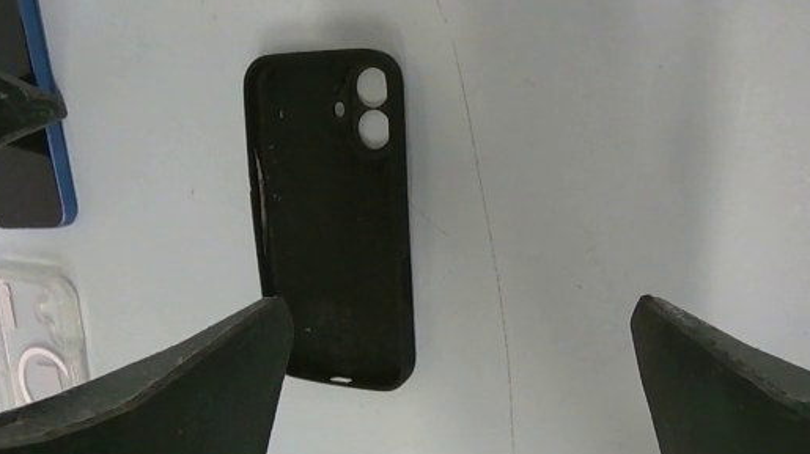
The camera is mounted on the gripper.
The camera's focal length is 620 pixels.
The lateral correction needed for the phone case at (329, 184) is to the left.
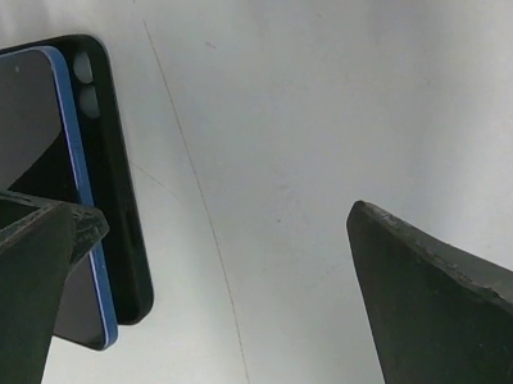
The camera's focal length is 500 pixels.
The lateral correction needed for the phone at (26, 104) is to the left.
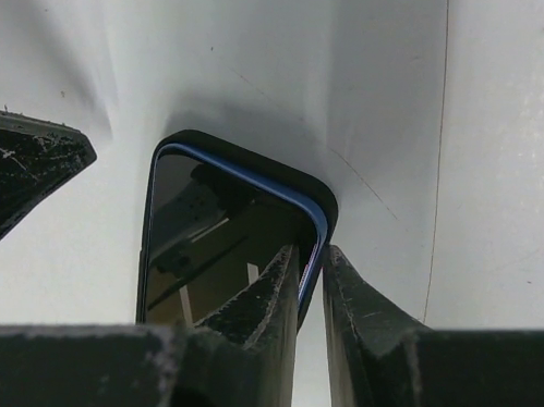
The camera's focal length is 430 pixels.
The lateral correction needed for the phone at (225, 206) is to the left.
